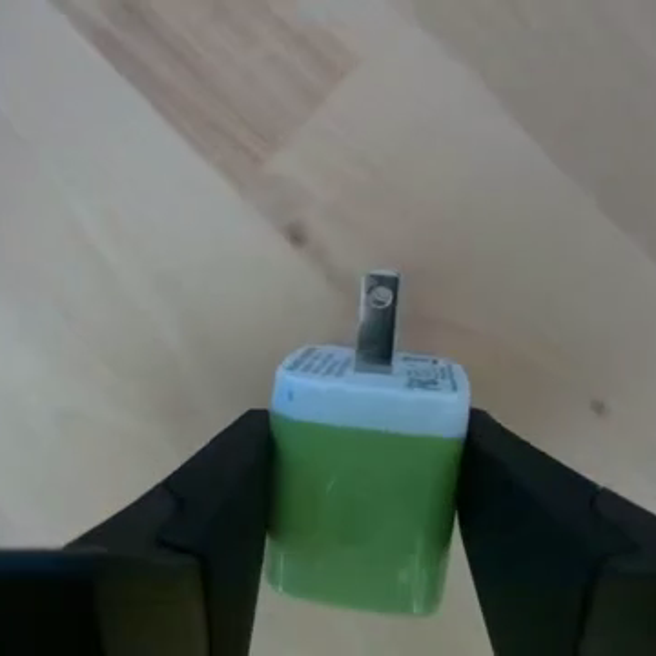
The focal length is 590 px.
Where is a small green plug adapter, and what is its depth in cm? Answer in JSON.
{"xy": [372, 403], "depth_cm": 8.9}
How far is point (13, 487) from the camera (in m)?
0.138
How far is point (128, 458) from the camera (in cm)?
13.3
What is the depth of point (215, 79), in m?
0.119
